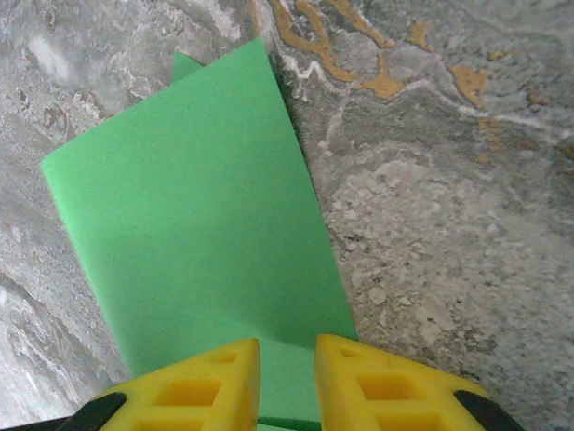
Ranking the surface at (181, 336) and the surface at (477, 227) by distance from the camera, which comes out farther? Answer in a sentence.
The surface at (181, 336) is farther.
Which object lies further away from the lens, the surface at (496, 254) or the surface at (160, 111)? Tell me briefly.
The surface at (160, 111), by depth.
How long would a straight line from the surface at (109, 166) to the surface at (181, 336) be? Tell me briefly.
Looks like 6.0 cm.
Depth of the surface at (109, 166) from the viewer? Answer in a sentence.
I'd estimate 11.6 cm.
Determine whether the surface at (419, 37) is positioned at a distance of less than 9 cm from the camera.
Yes
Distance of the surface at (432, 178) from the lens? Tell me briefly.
Roughly 6.9 cm.
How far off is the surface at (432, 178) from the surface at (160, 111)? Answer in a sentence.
I'd say 7.1 cm.
